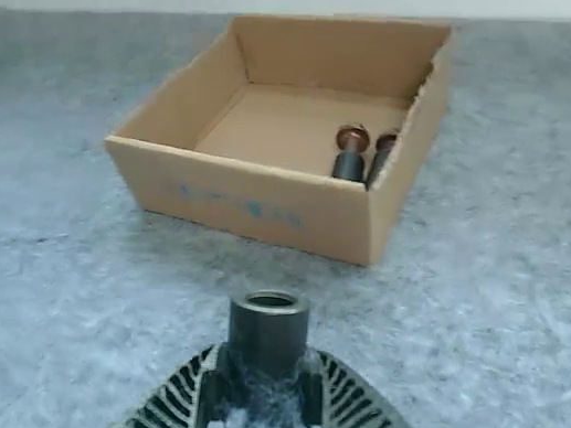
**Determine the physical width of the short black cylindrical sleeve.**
17 mm wide.

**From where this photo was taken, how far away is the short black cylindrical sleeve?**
Looks like 106 mm.

